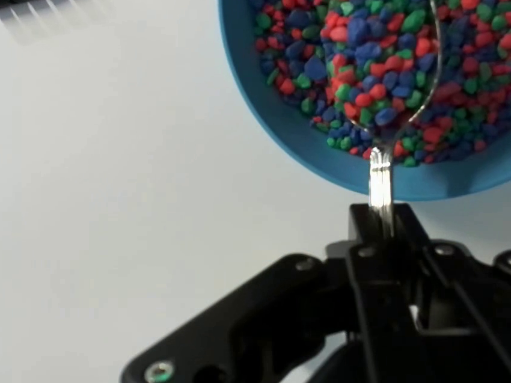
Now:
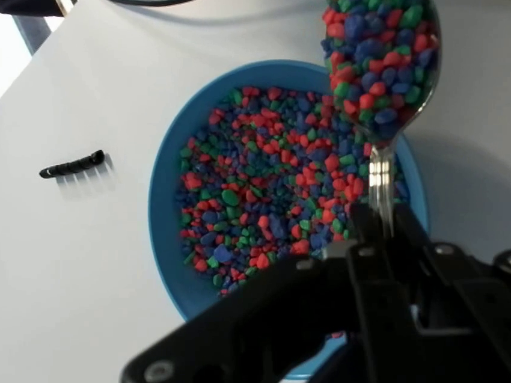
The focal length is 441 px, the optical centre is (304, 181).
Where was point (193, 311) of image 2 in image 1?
[290, 141]
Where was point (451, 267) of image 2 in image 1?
on the gripper
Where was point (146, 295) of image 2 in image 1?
[165, 158]
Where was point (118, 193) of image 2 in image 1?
[109, 25]
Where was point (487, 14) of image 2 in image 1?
out of view
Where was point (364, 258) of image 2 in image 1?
on the gripper
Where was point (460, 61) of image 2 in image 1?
out of view
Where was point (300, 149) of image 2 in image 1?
out of view
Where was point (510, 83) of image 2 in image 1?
out of view
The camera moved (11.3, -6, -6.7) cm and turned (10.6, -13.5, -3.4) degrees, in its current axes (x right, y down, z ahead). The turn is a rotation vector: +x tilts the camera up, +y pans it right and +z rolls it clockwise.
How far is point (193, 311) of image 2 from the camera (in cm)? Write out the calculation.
In image 1: (290, 141)
Lens distortion: small
Corrected for the turn = (290, 141) rotated by (-10.6, 13.5, 3.4) degrees = (395, 226)
Disparity in x = 395 - 193 = 202 px
Pixels from centre = 395 - 304 = 91 px
Depth = (focal length · move right - pixels from centre · move ahead) / disparity = (441 · 11.3 - 91 · (-6.7)) / 202 = (4983.3 - (-609.7)) / 202 = 5593 / 202 = 27.7 cm
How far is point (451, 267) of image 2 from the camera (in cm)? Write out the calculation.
In image 1: it moves with the camera, so can't triangulate
Estimated depth ≈ 11.9 cm
